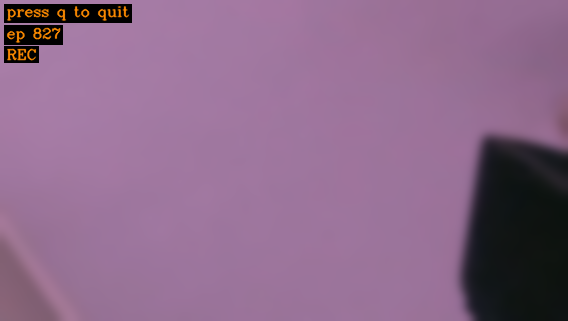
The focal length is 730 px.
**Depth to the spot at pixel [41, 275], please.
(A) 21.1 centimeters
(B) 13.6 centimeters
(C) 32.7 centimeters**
(B)

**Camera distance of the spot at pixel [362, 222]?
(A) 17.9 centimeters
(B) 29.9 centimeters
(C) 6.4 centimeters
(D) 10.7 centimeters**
(B)

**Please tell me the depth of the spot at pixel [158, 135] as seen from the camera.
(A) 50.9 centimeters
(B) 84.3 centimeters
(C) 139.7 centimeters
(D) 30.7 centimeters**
(D)

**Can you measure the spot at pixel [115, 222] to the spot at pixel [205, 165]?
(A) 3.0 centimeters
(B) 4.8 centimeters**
(B)

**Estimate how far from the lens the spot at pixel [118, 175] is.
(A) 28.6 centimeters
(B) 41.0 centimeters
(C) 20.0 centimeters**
(A)

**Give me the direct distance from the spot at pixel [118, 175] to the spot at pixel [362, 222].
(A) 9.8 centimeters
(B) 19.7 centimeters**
(A)

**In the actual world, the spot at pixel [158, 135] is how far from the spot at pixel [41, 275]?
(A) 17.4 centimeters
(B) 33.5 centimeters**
(A)

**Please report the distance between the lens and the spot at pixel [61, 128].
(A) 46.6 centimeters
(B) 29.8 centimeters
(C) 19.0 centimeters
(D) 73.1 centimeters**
(B)

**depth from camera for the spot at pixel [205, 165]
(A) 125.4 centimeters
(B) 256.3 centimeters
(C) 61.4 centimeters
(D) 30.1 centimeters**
(D)

